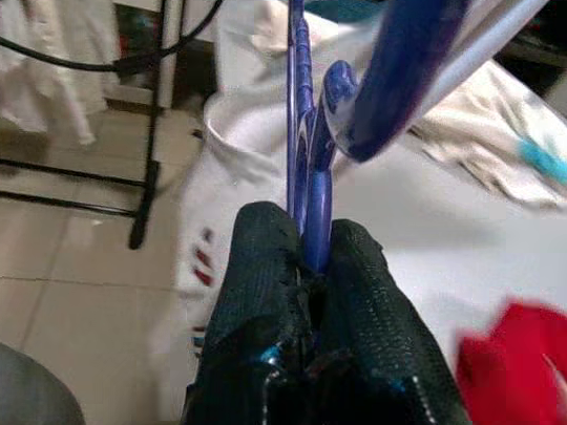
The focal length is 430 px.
<question>Which is further into the scene, pixel 239,259 or pixel 492,234?</question>
<answer>pixel 492,234</answer>
<question>Can you see whether pixel 421,128 or pixel 494,243 is farther from the camera?</question>
<answer>pixel 421,128</answer>
<question>please estimate depth for pixel 526,332
[cm] Number only.</question>
<answer>27.2</answer>
<question>Tell me how far into the scene pixel 506,349 sits, measured from the camera. [cm] Number only.</question>
<answer>25.3</answer>
<question>Pixel 239,259 to pixel 494,243, how far? [cm] Number only.</question>
<answer>40.8</answer>
